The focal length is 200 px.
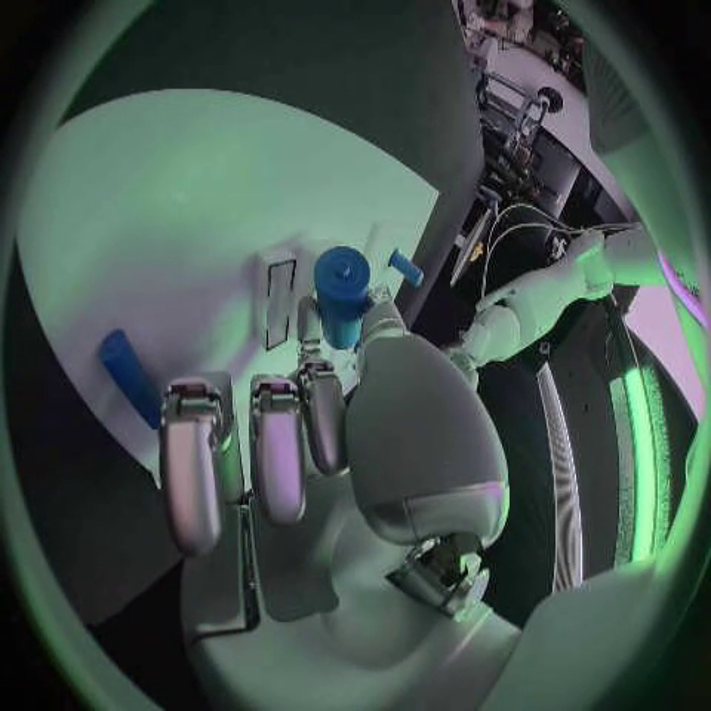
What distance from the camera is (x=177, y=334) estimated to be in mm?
81

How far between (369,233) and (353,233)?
0.085ft

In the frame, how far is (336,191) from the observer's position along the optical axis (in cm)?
12.0

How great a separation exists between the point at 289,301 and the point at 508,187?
0.698m

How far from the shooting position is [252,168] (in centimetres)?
7.1

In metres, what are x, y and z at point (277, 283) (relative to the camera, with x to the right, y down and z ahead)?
(-0.043, -0.034, 0.110)

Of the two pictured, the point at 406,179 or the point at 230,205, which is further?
the point at 406,179

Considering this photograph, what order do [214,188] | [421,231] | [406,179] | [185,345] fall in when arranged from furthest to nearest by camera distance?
[421,231] > [406,179] > [185,345] > [214,188]

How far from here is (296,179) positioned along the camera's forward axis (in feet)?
0.306

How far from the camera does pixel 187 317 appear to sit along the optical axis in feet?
0.273

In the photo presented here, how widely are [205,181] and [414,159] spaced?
0.192 m

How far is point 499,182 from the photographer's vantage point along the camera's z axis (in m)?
0.434

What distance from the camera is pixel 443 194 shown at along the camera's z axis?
0.911ft

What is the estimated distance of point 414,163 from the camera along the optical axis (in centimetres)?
16.6

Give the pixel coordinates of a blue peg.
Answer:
[126, 378]

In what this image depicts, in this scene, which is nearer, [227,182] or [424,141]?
[227,182]

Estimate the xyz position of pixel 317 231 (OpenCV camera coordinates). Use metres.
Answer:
(-0.023, -0.069, 0.128)

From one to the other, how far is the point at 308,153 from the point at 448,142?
0.231m
